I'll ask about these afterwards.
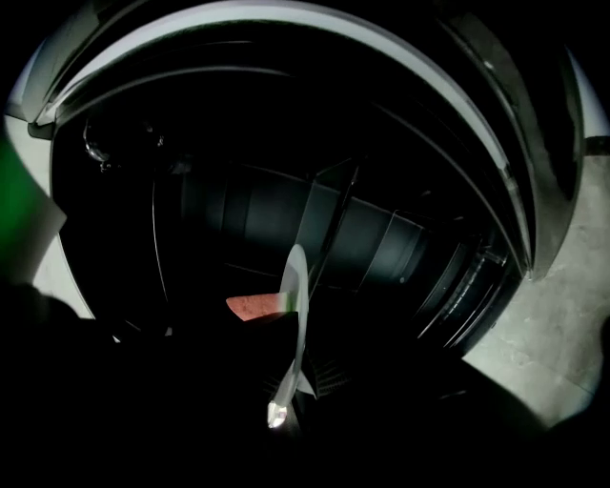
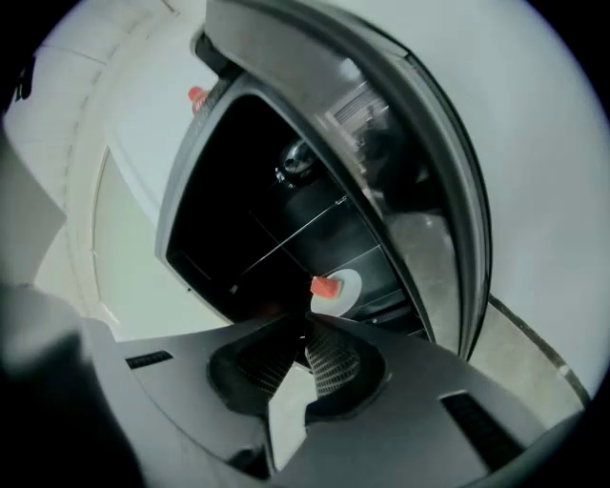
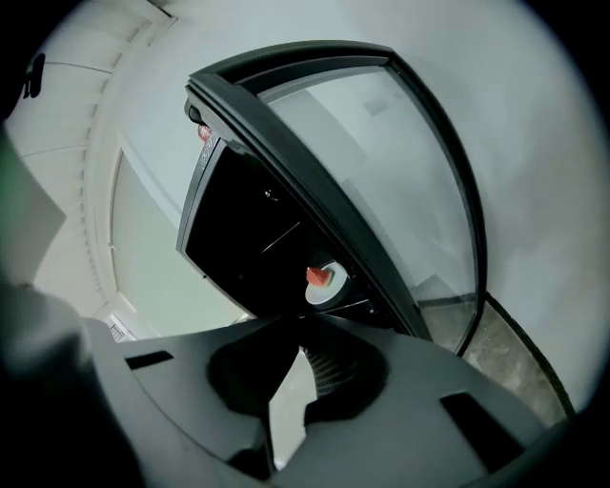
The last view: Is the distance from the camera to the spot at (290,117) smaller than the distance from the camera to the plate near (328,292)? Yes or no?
yes

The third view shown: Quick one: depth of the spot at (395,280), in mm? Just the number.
127

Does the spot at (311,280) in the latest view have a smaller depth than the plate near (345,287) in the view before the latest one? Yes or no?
no

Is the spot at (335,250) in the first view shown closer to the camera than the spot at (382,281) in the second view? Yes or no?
yes

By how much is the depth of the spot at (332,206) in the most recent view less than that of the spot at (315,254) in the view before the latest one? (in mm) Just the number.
411

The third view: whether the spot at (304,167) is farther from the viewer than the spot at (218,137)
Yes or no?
no

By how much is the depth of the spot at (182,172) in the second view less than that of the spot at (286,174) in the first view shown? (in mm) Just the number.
192

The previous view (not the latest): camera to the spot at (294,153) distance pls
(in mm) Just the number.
140

